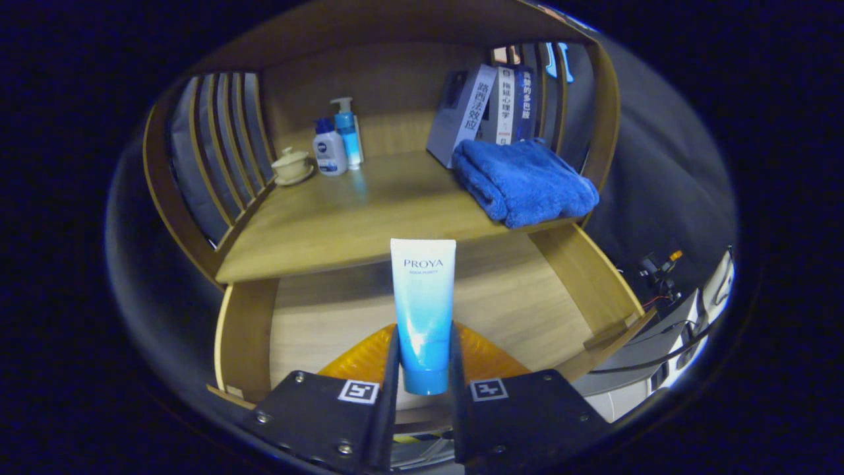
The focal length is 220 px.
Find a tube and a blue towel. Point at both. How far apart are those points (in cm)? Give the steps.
Tube: pixel (423, 256), depth ≈ 11.9 cm
Blue towel: pixel (529, 189), depth ≈ 21.4 cm
Gap across the image ≈ 14.0 cm
Depth gap = 21.4 - 11.9 = 9.5 cm
Total distance = sqrt(gap across the image^2 + depth gap^2) = sqrt(14.0^2 + 9.5^2) = 16.9 cm
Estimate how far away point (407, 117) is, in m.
0.414
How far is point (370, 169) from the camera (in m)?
0.402
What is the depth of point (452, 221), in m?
0.258
